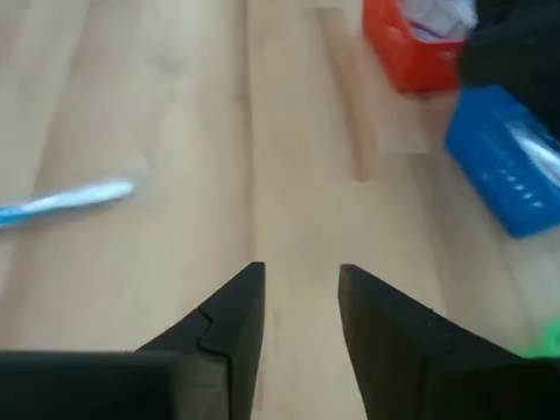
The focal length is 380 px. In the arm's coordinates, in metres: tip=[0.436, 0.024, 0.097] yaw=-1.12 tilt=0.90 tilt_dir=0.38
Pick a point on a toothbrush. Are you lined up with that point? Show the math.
Toothbrush: at (5, 216)
Going straight down, the gripper lands at: (273, 352)
Gap right in the image ≈ -0.154 m
Gap up in the image ≈ 0.067 m
Image right, in the arm's axes = (cos(yaw), sin(yaw)) = (cos(-1.12), sin(-1.12)) = (0.436, -0.900)
Image up, in the arm's axes = (-sin(yaw), cos(yaw)) = (0.900, 0.436)
Move = gap right × image right + gap up × image up = -0.154 × (0.436, -0.900) + 0.067 × (0.900, 0.436) = (-0.007, 0.168) m
Target = tip + move = (0.436, 0.024) + (-0.007, 0.168) = (0.429, 0.192) m
Distance to move = √((-0.007)² + 0.168²) = 0.168 m
Lined up (within 0.02 m)? 0.168 ≥ 0.02, so no
